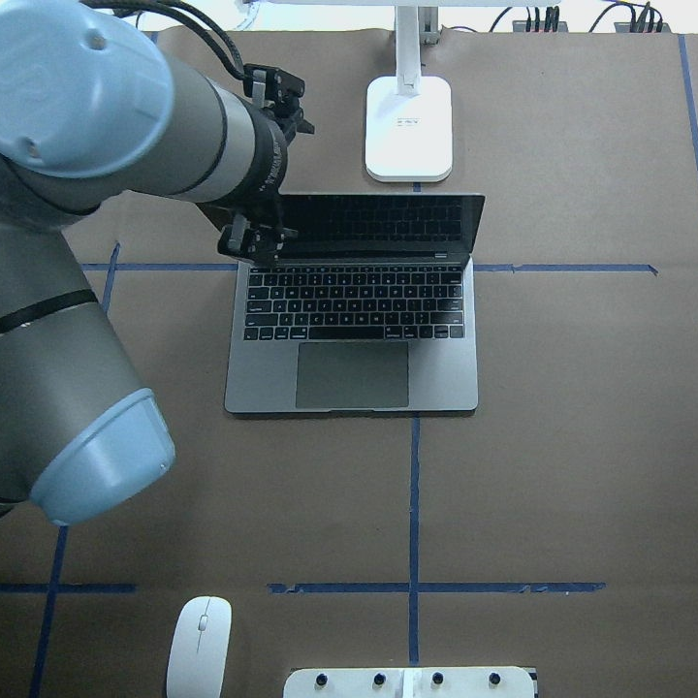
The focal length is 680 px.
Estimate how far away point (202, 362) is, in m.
0.85
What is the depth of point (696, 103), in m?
0.99
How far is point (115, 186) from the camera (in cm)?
34.3
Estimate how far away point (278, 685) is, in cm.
71.3
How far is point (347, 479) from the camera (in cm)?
79.9
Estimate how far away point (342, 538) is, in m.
0.78
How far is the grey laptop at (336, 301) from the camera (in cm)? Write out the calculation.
Edges: (336, 191), (336, 411)
Real size ~ 29.7 cm
Size in pixels = 411 - 191 = 220 px
Depth = focal length * real size / size in pixels = 680 * 29.7 / 220 = 91.8 cm
